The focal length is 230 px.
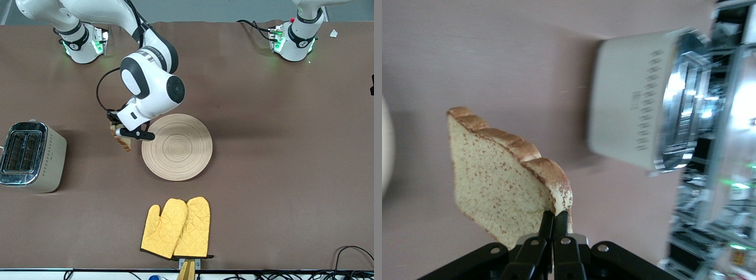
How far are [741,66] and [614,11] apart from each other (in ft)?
3.911

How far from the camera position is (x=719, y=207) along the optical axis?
5.537 feet

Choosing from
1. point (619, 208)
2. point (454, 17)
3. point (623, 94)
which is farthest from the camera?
point (619, 208)

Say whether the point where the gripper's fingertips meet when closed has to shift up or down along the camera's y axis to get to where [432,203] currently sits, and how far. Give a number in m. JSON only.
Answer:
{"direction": "down", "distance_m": 0.026}

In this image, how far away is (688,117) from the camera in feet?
1.337

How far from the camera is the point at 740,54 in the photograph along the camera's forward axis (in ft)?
4.107

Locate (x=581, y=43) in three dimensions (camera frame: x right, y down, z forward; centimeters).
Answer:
(2.1, -18.8, 43.3)

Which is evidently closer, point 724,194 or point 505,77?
point 505,77

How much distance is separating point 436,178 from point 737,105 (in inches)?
64.96

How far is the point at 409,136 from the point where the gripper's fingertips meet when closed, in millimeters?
226

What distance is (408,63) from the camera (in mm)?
260

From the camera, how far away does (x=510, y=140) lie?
0.551 feet

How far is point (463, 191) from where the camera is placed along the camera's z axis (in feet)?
0.675

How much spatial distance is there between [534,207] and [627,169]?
52.6 centimetres

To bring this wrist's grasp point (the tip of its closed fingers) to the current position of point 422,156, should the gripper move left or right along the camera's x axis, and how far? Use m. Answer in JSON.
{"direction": "left", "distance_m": 0.180}

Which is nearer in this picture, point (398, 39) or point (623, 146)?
point (398, 39)

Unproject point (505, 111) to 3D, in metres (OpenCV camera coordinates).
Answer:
(-0.102, -0.046, 0.355)

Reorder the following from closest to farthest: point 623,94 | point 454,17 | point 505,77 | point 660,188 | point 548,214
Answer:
point 548,214 → point 454,17 → point 505,77 → point 623,94 → point 660,188

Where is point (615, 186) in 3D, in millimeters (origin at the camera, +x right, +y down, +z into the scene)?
(126, 126, 626)

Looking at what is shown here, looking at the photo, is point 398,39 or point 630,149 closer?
point 398,39

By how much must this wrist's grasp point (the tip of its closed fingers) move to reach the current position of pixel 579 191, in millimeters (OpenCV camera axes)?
(31, 57, 356)

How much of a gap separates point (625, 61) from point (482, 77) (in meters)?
0.240

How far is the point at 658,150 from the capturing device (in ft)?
1.205

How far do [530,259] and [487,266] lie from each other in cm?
2.0

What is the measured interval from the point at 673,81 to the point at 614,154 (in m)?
0.166

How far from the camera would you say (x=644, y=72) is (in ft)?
1.219

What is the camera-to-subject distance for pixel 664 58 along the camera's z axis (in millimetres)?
347
